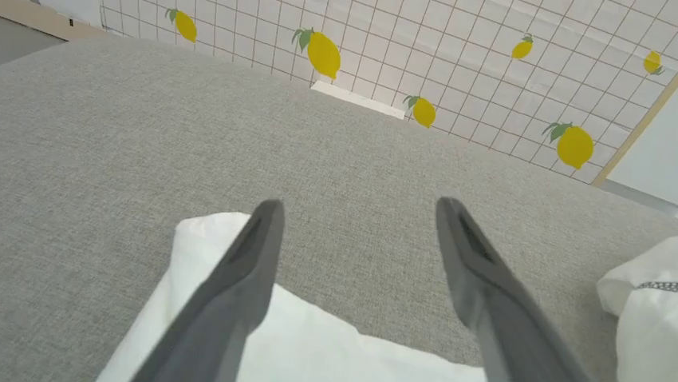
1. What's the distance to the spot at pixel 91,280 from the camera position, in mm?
181 mm
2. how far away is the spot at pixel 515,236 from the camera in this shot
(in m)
0.27 m
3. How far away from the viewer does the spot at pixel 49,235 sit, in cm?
19 cm
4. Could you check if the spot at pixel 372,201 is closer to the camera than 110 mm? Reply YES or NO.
NO
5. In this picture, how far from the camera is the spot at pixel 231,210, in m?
0.23 m
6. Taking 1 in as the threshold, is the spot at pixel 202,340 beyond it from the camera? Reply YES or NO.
YES
